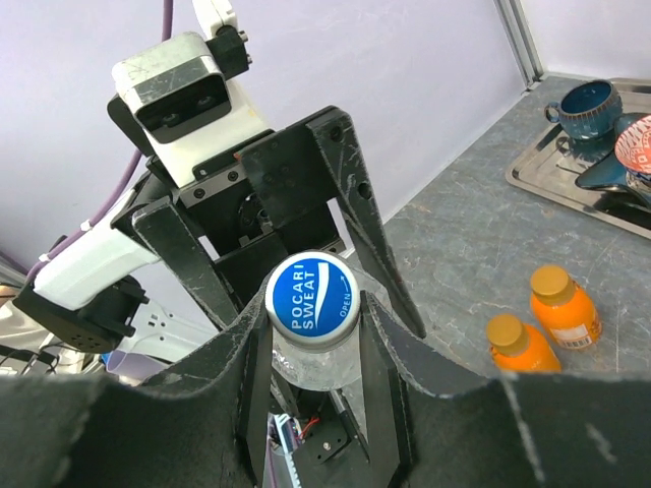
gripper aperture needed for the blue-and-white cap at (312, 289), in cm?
about 2.9 centimetres

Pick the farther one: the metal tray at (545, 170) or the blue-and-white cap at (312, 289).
the metal tray

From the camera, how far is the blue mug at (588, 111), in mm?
about 609 millimetres

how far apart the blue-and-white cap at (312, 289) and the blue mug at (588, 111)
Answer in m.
about 0.675 metres

